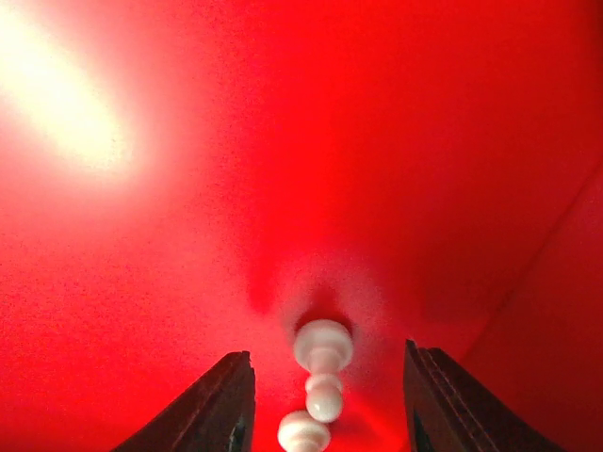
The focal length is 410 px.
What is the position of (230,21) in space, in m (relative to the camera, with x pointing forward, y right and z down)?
(0.076, -0.013, -0.038)

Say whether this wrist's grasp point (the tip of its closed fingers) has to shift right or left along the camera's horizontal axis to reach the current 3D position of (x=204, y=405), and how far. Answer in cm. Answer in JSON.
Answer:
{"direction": "left", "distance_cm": 2.5}

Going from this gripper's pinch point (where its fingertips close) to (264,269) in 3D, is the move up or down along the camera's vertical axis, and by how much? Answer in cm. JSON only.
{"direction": "up", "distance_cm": 2.4}

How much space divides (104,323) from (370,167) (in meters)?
0.08

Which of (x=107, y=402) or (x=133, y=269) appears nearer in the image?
(x=133, y=269)

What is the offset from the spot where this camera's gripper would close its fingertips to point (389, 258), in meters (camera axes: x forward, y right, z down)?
(0.004, 0.013, -0.027)

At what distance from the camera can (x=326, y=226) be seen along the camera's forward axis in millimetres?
95

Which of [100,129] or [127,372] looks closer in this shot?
[100,129]

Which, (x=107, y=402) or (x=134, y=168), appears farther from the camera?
(x=107, y=402)

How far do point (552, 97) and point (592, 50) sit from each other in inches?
0.42

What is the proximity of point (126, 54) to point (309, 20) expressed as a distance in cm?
3.6

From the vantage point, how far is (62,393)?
4.81 inches

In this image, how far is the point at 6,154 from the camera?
8.9 cm

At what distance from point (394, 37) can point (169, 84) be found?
45mm

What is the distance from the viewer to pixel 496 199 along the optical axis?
90 millimetres

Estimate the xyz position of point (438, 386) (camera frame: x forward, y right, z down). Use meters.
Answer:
(0.075, 0.026, 0.031)

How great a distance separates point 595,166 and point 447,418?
0.07 meters

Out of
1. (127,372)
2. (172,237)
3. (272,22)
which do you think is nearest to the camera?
(272,22)

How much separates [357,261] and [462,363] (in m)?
0.05

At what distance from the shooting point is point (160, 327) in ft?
0.36

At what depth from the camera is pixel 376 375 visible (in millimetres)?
117

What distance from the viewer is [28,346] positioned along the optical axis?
0.374 ft

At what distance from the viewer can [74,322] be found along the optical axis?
0.360 feet

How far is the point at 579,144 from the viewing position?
8.4 centimetres

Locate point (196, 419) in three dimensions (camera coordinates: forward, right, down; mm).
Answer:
(64, -16, 30)

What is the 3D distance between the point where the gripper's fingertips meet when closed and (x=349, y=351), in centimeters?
1.3

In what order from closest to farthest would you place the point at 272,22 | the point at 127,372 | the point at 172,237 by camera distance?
the point at 272,22
the point at 172,237
the point at 127,372
